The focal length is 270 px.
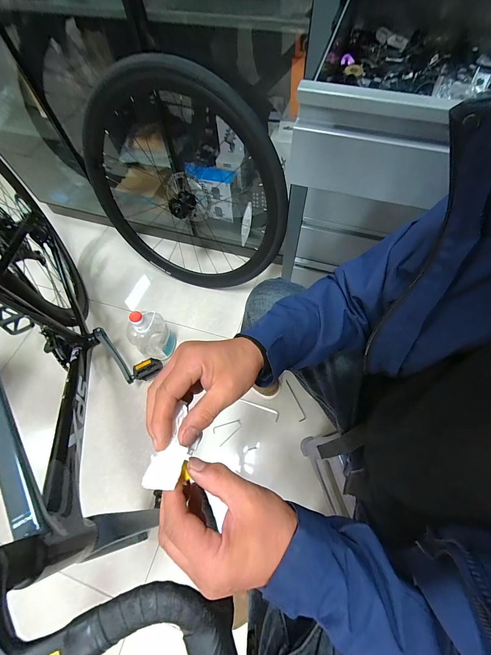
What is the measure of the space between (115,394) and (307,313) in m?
0.787

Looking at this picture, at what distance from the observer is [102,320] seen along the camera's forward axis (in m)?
1.050

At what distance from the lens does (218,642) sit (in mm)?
281

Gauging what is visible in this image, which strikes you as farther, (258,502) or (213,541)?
(258,502)

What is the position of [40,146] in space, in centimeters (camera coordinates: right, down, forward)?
(-79.2, -69.8, 105.7)

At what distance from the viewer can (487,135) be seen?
6.51 inches

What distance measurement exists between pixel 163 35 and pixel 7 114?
71.5 cm

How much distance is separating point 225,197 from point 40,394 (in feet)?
3.263

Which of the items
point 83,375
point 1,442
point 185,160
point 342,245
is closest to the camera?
point 1,442

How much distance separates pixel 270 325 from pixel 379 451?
0.662 feet

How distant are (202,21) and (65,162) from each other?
33.68 inches

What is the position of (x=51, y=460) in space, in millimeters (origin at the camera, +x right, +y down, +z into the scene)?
(-342, 236, 491)

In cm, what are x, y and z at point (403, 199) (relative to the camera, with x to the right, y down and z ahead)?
(19.8, -15.9, 33.3)

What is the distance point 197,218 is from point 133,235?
0.269 meters

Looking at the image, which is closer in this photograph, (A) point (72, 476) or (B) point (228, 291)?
(A) point (72, 476)

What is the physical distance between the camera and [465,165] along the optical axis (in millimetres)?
187

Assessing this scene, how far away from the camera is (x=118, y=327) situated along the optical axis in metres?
1.041

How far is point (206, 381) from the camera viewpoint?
0.282 metres

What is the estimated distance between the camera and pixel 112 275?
1.147 meters

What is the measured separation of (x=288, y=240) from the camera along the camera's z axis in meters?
0.865

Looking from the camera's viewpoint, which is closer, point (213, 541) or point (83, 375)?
point (213, 541)

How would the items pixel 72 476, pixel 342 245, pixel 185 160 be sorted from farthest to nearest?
pixel 185 160
pixel 342 245
pixel 72 476

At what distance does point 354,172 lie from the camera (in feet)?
1.079
